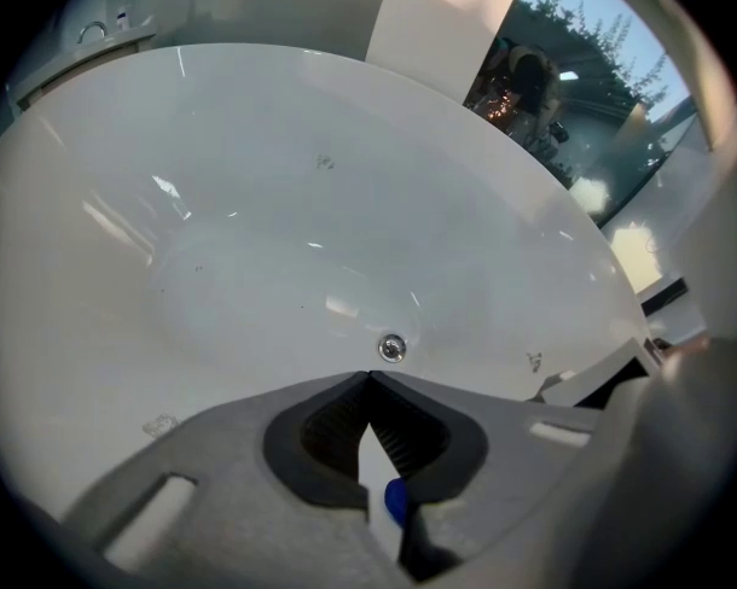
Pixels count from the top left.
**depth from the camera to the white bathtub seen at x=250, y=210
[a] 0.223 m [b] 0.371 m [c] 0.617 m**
[b] 0.371 m

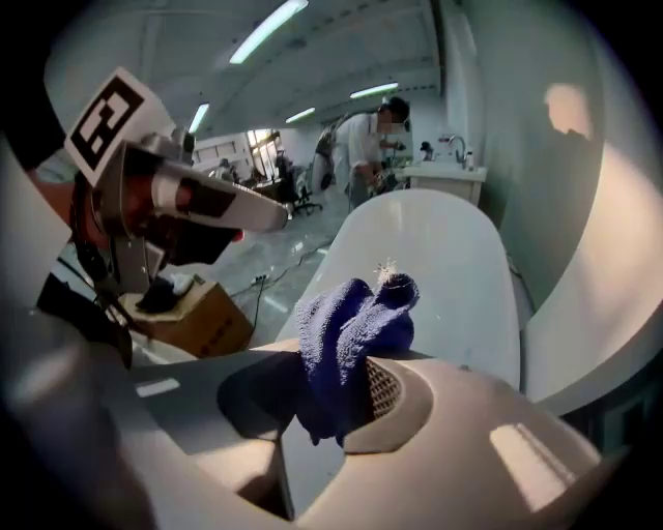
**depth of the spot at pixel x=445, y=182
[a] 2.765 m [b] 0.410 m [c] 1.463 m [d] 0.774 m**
[d] 0.774 m

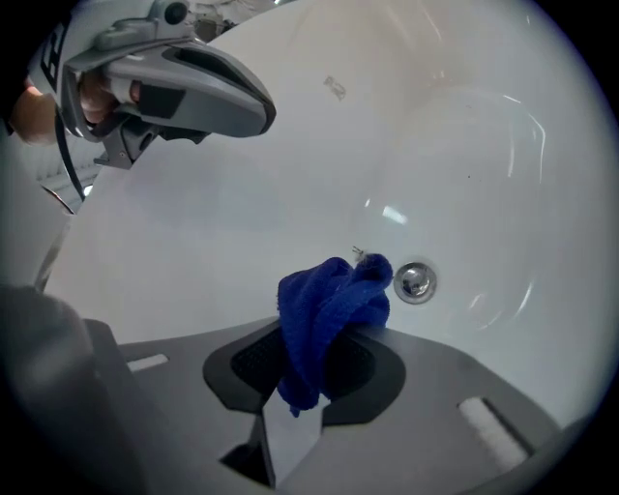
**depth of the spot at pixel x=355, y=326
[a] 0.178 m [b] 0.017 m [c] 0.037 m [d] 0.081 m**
[d] 0.081 m

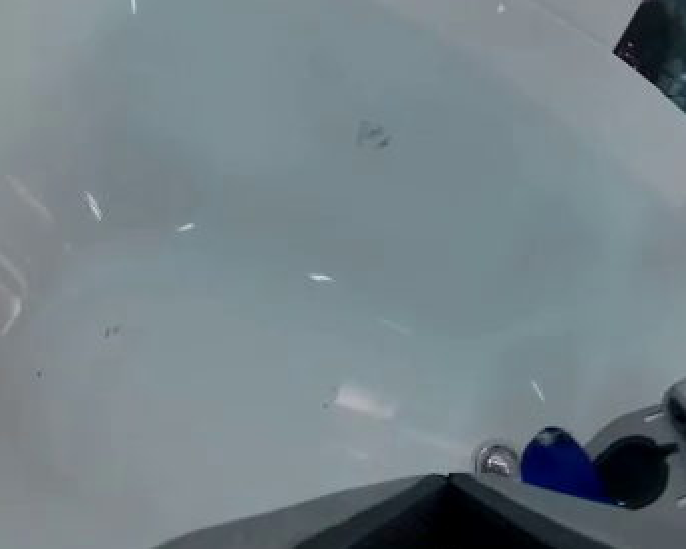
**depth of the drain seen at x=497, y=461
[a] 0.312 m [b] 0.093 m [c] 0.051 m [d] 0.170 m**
[a] 0.312 m

